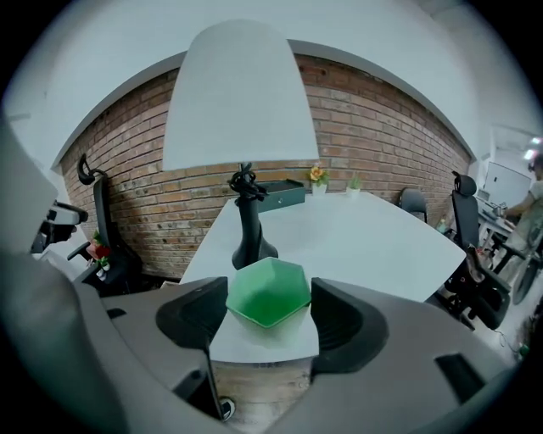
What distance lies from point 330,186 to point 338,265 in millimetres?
531

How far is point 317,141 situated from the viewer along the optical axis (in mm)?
554

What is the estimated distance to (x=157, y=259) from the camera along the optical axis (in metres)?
0.816

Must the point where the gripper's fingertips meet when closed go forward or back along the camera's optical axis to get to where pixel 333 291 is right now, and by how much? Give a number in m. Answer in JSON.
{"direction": "back", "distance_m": 0.043}

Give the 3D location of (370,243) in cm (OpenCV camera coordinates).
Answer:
(26.2, 7.4, 27.9)

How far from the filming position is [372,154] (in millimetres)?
583

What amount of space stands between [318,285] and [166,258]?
1143 mm

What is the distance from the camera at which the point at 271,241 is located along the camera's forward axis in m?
0.323

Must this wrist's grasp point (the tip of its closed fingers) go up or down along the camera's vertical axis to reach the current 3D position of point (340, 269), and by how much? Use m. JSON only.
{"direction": "down", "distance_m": 0.056}

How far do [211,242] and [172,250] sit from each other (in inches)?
28.32

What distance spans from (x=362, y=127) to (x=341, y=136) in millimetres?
153

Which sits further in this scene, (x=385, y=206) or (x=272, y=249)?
(x=385, y=206)

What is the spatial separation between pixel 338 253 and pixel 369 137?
70.8cm

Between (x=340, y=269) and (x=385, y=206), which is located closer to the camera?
(x=340, y=269)

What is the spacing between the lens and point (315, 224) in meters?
0.382

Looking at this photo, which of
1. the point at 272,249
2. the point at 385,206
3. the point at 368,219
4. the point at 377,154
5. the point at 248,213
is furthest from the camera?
the point at 377,154

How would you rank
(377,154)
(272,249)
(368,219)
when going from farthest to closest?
1. (377,154)
2. (368,219)
3. (272,249)

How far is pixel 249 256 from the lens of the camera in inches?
9.34

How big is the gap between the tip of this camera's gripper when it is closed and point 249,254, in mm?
137

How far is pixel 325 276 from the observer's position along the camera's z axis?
0.709 ft

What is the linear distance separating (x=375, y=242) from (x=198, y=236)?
0.860 m

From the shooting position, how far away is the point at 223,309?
7.9cm

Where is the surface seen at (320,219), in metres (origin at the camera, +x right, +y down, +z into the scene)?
(0.167, 0.015, 0.403)

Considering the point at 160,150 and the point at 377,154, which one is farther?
the point at 377,154

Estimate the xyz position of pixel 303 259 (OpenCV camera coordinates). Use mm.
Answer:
(73, 95, 260)

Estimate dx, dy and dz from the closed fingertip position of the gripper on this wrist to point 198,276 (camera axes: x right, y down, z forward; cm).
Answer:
(-13.5, 7.2, 12.1)

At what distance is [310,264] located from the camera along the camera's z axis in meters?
0.248
